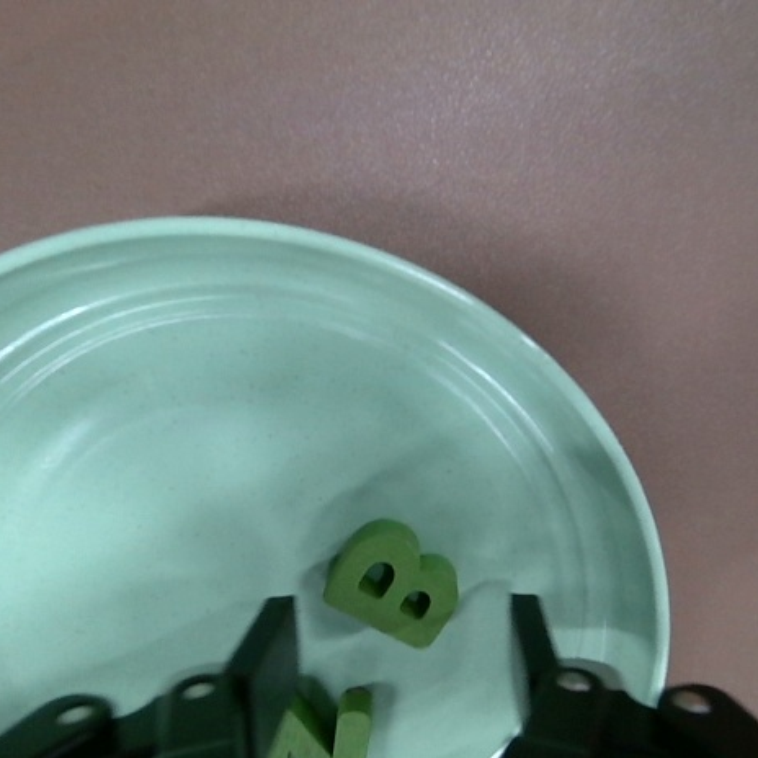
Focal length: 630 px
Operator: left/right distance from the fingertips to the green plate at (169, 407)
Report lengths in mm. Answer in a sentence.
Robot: For the fingers to line up with the green plate at (169, 407), the hand should shift 54 mm to the left.
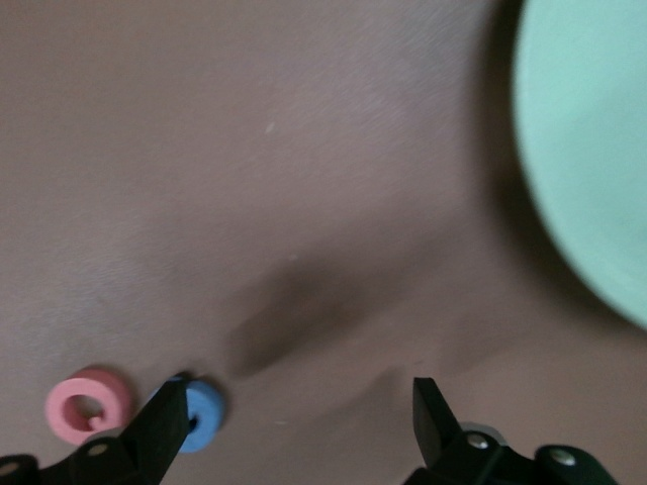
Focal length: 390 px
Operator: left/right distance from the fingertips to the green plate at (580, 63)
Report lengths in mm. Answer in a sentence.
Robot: For the fingers to line up with the green plate at (580, 63), the hand should shift 106 mm to the right.
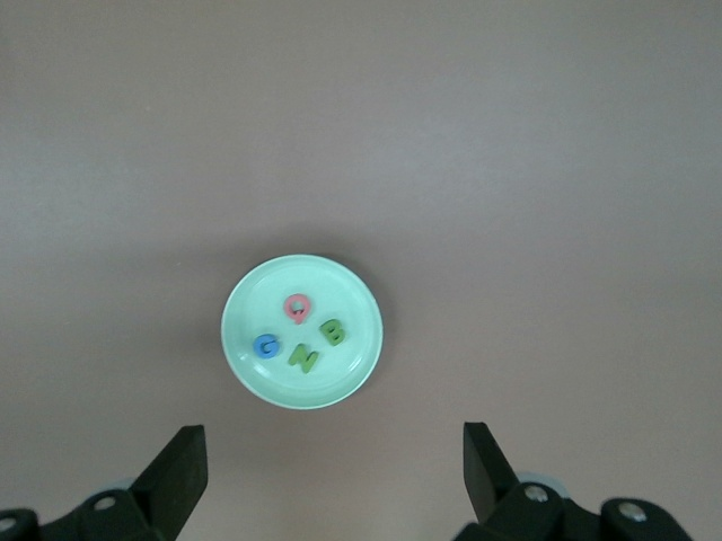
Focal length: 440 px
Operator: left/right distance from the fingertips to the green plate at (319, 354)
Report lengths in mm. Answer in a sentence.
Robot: For the fingers to line up with the green plate at (319, 354), the hand should shift 42 mm to the left.
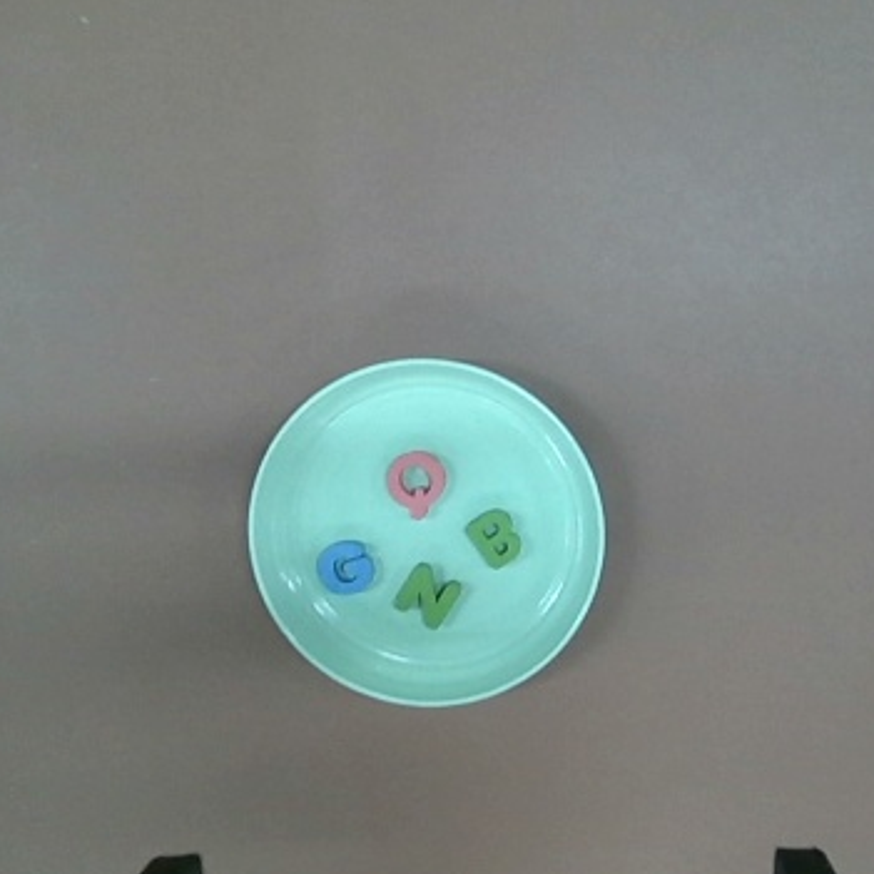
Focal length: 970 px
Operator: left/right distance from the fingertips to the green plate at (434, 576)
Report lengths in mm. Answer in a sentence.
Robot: For the fingers to line up with the green plate at (434, 576), the hand should shift 55 mm to the left.
